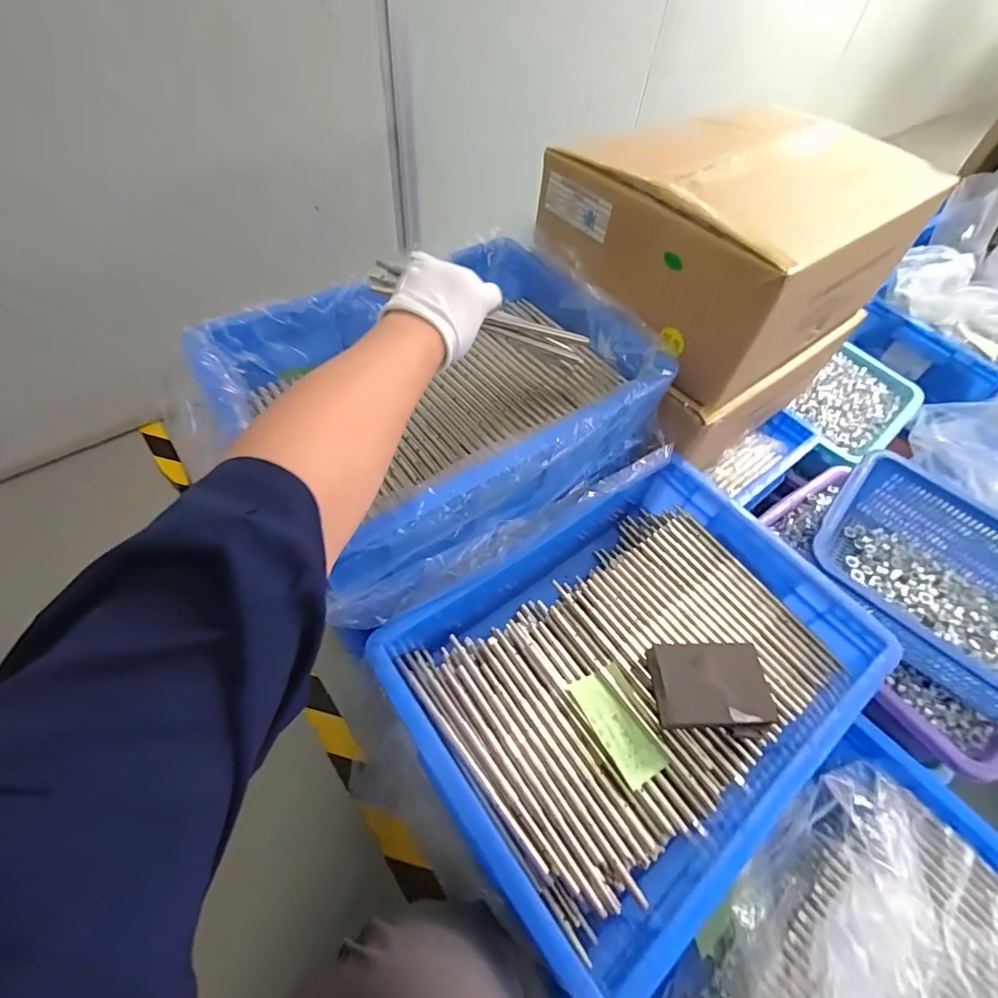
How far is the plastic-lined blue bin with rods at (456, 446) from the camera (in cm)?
49.5
